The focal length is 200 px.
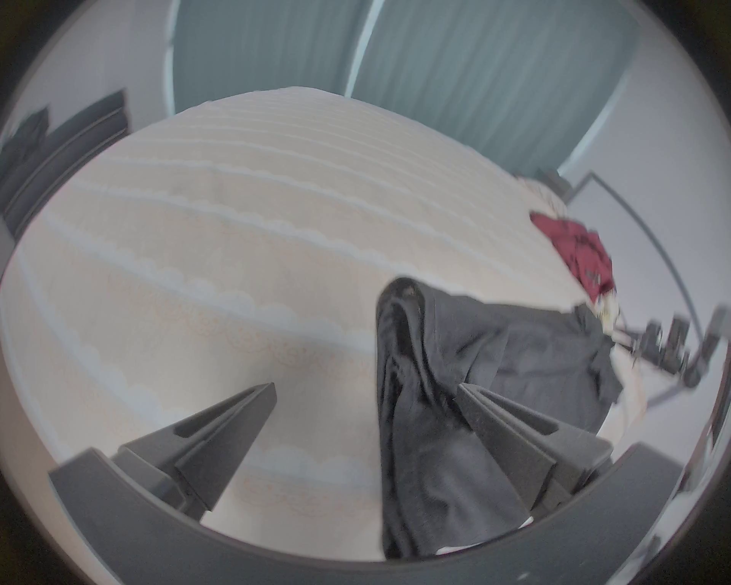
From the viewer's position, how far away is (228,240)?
137mm

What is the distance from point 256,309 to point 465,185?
49.0 cm

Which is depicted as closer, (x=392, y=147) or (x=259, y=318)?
(x=259, y=318)

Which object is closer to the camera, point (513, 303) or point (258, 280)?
point (258, 280)

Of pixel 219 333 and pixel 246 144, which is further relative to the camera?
pixel 246 144

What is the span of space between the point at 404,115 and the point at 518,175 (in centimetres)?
108.0

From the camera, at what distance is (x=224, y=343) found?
0.327 ft

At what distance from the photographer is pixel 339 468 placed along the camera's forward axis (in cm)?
8.4

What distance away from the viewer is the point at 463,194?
0.351m

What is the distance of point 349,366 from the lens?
0.118 meters

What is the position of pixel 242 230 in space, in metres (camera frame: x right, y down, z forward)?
(-0.102, -0.052, 0.145)

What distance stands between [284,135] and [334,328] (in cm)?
35.5

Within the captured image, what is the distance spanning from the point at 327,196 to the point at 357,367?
0.587 feet

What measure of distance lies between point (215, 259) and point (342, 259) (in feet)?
0.326

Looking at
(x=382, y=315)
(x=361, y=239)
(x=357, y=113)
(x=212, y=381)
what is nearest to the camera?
(x=212, y=381)

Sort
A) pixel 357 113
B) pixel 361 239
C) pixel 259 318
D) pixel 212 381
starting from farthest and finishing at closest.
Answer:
1. pixel 357 113
2. pixel 361 239
3. pixel 259 318
4. pixel 212 381

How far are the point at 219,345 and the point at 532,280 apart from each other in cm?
40.9

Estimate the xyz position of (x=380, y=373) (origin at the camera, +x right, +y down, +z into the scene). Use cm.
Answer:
(1.0, 5.1, 12.1)

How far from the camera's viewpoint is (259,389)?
0.080 meters

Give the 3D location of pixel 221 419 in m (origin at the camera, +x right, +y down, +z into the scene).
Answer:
(-0.051, 0.046, 0.054)

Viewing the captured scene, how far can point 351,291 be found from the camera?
0.485ft

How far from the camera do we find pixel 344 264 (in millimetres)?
159

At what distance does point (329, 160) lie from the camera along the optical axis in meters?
0.256
